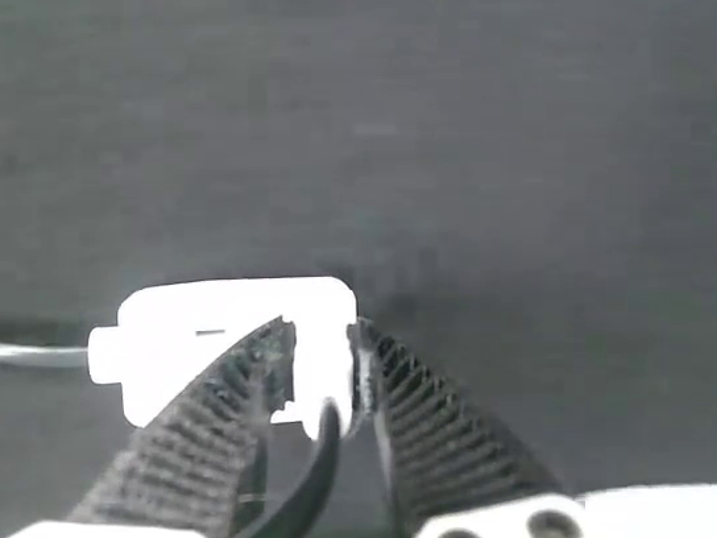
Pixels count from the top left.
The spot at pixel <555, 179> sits 15.4 centimeters from the camera.
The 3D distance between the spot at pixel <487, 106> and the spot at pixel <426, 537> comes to 10.6 centimeters.
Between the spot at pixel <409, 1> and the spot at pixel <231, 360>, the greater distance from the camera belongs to the spot at pixel <409, 1>.
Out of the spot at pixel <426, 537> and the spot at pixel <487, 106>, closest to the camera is the spot at pixel <426, 537>.
